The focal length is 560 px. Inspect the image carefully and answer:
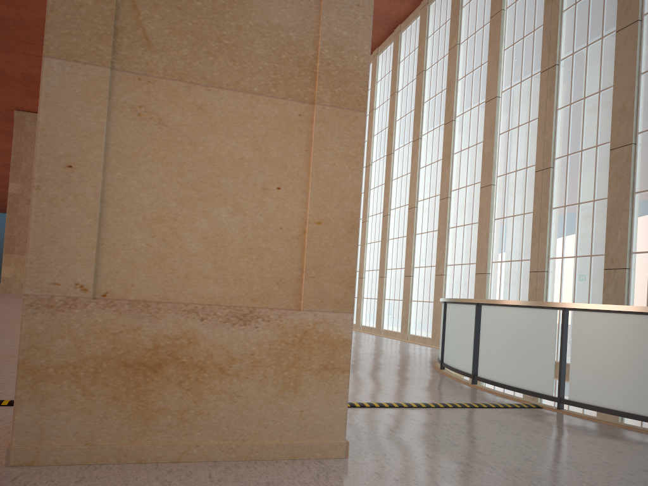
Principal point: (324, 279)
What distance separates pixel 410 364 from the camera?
14500 millimetres

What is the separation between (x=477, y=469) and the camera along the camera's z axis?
5544 millimetres

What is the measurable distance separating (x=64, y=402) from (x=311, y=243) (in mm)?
2652

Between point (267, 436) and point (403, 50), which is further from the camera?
point (403, 50)

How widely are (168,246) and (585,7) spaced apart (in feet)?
59.8

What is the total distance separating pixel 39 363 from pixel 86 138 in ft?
6.56

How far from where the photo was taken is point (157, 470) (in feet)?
16.0

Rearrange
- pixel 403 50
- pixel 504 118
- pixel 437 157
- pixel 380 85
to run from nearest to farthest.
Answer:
pixel 504 118, pixel 437 157, pixel 403 50, pixel 380 85

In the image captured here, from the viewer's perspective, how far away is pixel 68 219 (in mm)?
4897

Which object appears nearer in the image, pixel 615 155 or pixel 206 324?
pixel 206 324

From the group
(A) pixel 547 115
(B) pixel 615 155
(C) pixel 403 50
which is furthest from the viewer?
(C) pixel 403 50

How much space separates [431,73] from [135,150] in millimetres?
25545

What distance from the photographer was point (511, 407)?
910 cm

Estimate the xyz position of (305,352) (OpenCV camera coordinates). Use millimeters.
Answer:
(-178, 722, 5536)

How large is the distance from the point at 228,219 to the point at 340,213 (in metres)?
1.13

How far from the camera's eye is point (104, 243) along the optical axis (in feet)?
16.5

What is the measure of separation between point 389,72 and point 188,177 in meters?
30.5

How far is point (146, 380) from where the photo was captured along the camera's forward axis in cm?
508

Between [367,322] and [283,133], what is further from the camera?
[367,322]

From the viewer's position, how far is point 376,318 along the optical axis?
32.0 meters

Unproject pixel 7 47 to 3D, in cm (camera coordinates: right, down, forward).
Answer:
(-2175, -1601, 3854)

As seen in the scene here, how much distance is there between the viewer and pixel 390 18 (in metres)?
31.2

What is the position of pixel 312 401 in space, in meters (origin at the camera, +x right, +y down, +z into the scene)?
(-0.11, 1.21, 5.55)
